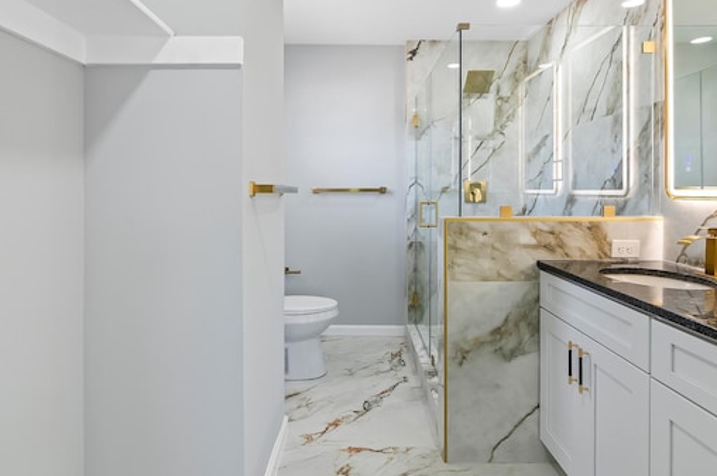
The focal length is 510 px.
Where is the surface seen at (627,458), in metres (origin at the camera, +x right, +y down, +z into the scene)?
(0.79, 0.65, 1.54)

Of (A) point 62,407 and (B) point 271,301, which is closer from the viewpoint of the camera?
(A) point 62,407

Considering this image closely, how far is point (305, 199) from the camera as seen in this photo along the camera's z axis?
13.6ft

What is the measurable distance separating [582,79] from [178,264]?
1980 millimetres

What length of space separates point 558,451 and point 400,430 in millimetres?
779

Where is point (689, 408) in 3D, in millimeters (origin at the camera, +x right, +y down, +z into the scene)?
(796, 410, 1258)

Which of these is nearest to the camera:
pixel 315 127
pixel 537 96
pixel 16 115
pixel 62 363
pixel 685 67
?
pixel 16 115

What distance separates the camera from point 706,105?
1.94 meters

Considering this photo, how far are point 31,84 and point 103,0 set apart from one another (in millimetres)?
300

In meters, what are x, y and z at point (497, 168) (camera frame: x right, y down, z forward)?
(0.64, -0.32, 2.38)

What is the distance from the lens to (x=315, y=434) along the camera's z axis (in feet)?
8.21

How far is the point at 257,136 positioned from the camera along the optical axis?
5.77 feet

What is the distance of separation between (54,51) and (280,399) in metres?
1.64

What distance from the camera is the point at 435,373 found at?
2.71 meters

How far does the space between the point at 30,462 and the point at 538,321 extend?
73.6 inches

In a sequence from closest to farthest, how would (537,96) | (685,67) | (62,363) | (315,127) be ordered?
(62,363) → (685,67) → (537,96) → (315,127)

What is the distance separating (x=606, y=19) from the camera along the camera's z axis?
2.74 m

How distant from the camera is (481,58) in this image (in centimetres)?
243

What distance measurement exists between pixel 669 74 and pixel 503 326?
1.26 meters

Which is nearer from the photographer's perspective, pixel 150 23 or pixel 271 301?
pixel 150 23

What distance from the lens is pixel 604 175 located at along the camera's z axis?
2.38 metres

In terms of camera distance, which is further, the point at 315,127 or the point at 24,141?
the point at 315,127

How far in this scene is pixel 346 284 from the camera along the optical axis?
420cm
